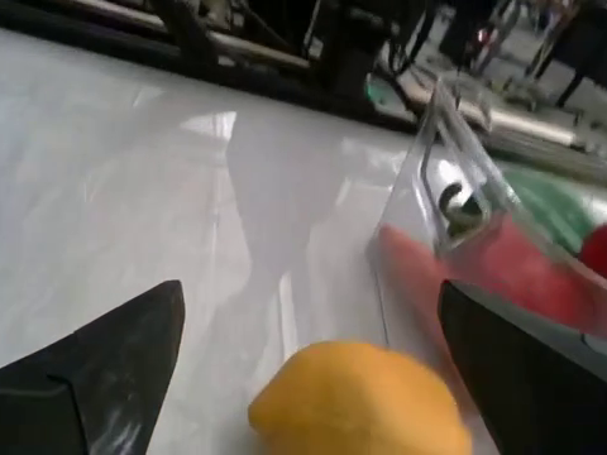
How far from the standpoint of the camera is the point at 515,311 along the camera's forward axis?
0.288ft

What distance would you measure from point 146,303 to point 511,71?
16.494 feet

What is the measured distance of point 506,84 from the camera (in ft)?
14.091

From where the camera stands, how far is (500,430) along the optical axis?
0.284ft

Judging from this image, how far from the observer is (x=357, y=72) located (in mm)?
403

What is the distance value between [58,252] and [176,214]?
0.067m

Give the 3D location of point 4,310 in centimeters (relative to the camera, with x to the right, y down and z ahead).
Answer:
(-12.4, 3.5, 16.1)

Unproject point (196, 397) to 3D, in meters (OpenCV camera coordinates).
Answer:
(-0.043, 0.068, 0.161)

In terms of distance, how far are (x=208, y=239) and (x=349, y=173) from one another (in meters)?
0.146

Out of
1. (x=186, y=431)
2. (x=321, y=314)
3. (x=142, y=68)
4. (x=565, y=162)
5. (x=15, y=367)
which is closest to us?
(x=15, y=367)

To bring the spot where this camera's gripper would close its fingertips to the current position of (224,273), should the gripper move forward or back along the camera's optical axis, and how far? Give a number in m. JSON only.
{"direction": "forward", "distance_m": 0.105}

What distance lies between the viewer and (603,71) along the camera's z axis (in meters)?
4.043

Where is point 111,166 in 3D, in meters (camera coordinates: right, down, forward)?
(-0.119, -0.038, 0.249)

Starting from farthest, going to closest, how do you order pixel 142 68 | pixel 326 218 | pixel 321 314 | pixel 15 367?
pixel 142 68, pixel 326 218, pixel 321 314, pixel 15 367

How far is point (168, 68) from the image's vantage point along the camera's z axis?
0.368 meters

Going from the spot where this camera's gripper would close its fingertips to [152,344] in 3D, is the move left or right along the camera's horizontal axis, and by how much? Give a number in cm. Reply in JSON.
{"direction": "left", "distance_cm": 3.3}

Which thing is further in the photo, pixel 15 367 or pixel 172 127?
pixel 172 127

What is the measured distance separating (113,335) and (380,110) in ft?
1.260

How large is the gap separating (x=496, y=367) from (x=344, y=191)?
0.230m

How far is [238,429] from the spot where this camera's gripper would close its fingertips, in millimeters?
81

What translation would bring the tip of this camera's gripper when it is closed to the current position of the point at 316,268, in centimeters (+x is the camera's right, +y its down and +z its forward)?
(0.5, 0.5, 13.2)

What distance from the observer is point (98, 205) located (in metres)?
0.221

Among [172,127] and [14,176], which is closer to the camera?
[14,176]

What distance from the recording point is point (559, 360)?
7.1 centimetres

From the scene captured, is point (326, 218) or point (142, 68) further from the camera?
point (142, 68)

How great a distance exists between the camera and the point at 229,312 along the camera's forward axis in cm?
19.8

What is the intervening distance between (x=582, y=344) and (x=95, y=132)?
0.286 m
